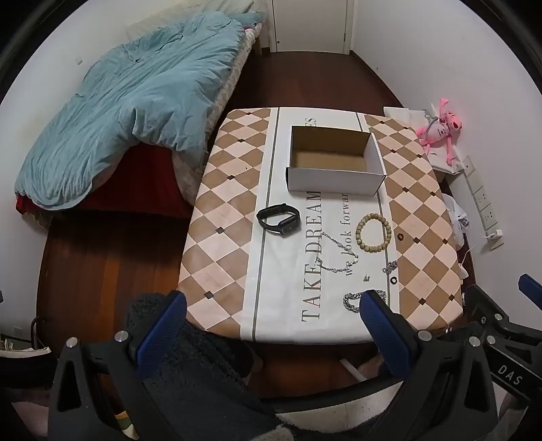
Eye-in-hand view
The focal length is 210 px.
<question>How wide do my fingers need to spread to hold the black smartwatch?
a) 1.3 in b) 2.7 in</question>
<answer>b)</answer>
<question>Estimate how far from the lens the cardboard box is.
a) 28.3 in b) 17.0 in c) 47.1 in d) 10.2 in</question>
<answer>b)</answer>
<question>Depth estimate for the black smartwatch, please.
a) 9.7 in b) 13.8 in</question>
<answer>b)</answer>
<question>Estimate the real-world distance between the cardboard box @ (330, 159) and the black smartwatch @ (290, 224).
a) 7.6 in b) 11.8 in</question>
<answer>a)</answer>
